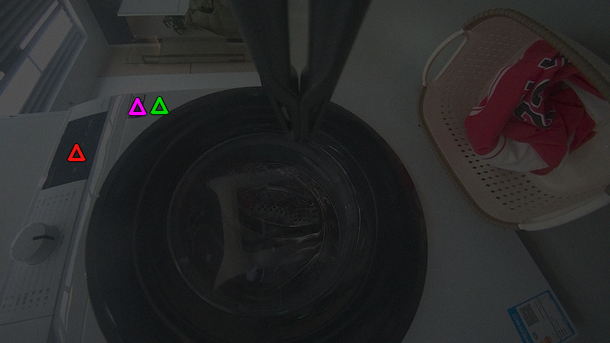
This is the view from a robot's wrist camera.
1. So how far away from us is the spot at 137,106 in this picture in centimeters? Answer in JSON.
{"estimate_cm": 36.4}
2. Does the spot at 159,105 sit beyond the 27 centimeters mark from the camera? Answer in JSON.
{"estimate": true}
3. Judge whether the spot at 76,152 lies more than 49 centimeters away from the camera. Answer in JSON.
{"estimate": false}
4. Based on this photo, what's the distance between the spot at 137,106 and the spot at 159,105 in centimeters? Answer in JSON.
{"estimate_cm": 3.5}
